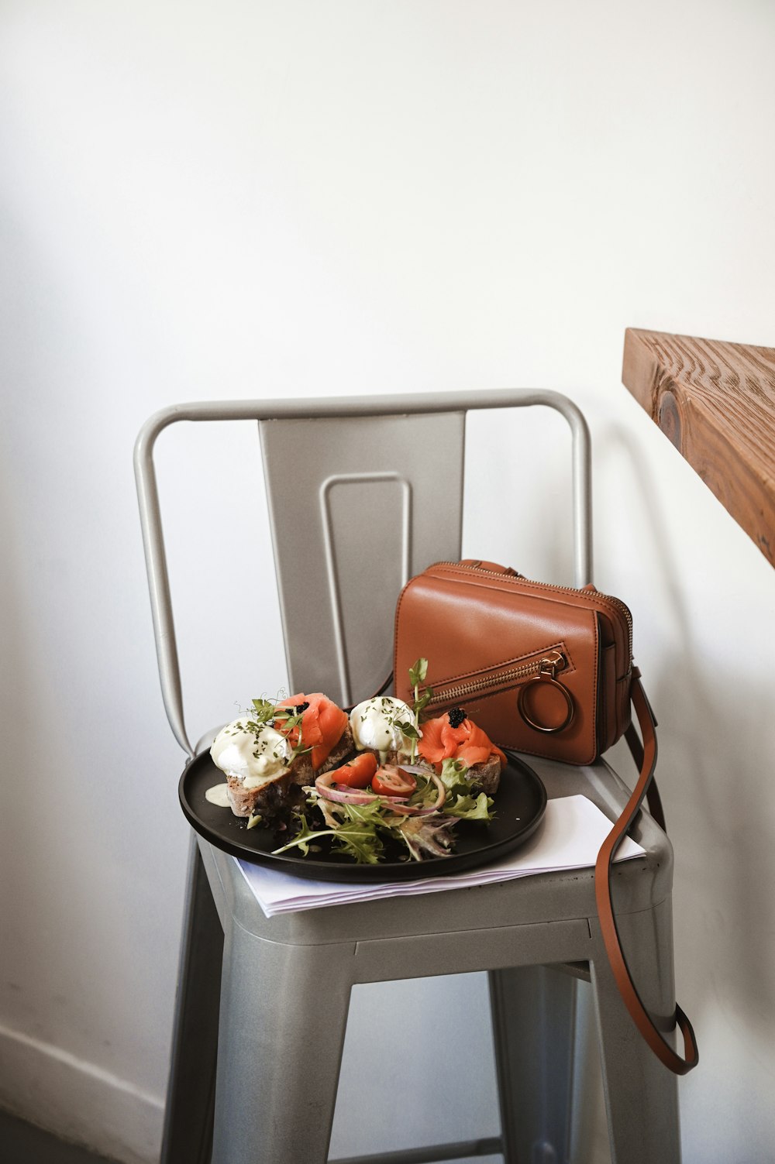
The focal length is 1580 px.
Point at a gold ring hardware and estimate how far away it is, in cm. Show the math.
Position in the image: (547, 679)
Opposite edges: (545, 733), (550, 659)
Apparent span = √((550 − 545)² + (733 − 659)²) = 74 px
Actual span ≈ 5.8 cm
Distance = focal length × actual span ÷ apparent span = 1580 × 5.8 ÷ 74 = 123.8 cm
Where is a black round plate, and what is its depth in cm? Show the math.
Position in the image: (340, 867)
Opposite edges: (190, 822), (532, 829)
Apparent span = √((532 − 190)² + (829 − 822)²) = 342 px
Actual span ≈ 24.0 cm
Distance = focal length × actual span ÷ apparent span = 1580 × 24.0 ÷ 342 = 110.9 cm
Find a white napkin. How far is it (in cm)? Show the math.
Position in the image: (537, 856)
Opposite edges: (258, 901), (635, 842)
Apparent span = √((635 − 258)² + (901 − 842)²) = 382 px
Actual span ≈ 26.4 cm
Distance = focal length × actual span ÷ apparent span = 1580 × 26.4 ÷ 382 = 109.2 cm
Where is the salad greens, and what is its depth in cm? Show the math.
Position in the image: (390, 823)
Opposite edges: (274, 851), (490, 800)
Apparent span = √((490 − 274)² + (851 − 800)²) = 222 px
Actual span ≈ 15.2 cm
Distance = focal length × actual span ÷ apparent span = 1580 × 15.2 ÷ 222 = 108.2 cm
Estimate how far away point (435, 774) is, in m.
1.12
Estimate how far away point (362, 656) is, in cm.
142.6
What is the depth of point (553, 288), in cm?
145.2
